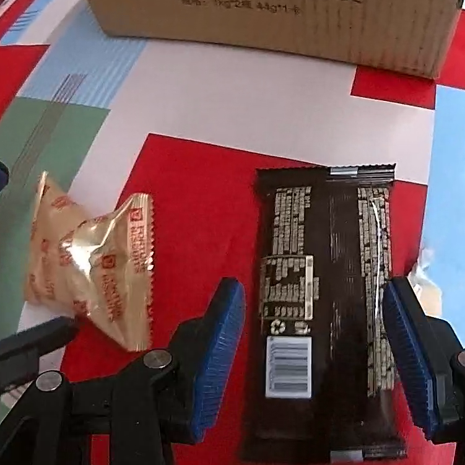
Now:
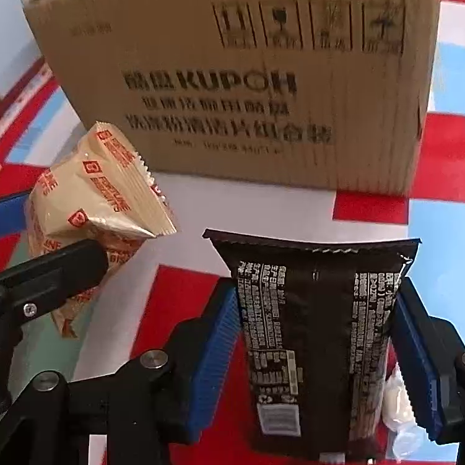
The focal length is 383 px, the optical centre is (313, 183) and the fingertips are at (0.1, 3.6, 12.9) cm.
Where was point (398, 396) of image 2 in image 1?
[421, 296]
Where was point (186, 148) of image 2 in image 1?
[193, 8]
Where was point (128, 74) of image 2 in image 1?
out of view
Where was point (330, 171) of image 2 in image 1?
[355, 38]
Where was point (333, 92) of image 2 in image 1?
out of view
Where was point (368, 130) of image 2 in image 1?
out of view
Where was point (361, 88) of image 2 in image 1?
out of view
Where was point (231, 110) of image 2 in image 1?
out of view
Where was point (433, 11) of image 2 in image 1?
out of view
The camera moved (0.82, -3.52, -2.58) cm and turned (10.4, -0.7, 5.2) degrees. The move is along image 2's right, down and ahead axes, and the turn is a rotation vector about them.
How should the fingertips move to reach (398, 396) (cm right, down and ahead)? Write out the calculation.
Match in image 1: (421, 296)
Lens distortion: too large to triangulate
Depth by eye ≈ 16.0 cm
Right of the camera ≈ 4.1 cm
Down from the camera ≈ 10.2 cm
From the fingertips = (right, down, depth) - fingertips = (4.1, 10.2, 16.0) - (0.1, 3.6, 12.9) = (4.0, 6.6, 3.1) cm
Between the fingers? no
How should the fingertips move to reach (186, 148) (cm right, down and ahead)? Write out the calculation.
Match in image 1: (193, 8)
Lens distortion: too large to triangulate
Depth by eye ≈ 23.9 cm
Right of the camera ≈ -8.3 cm
Down from the camera ≈ -2.3 cm
From the fingertips = (right, down, depth) - fingertips = (-8.3, -2.3, 23.9) - (0.1, 3.6, 12.9) = (-8.4, -5.9, 11.0) cm
Between the fingers? no
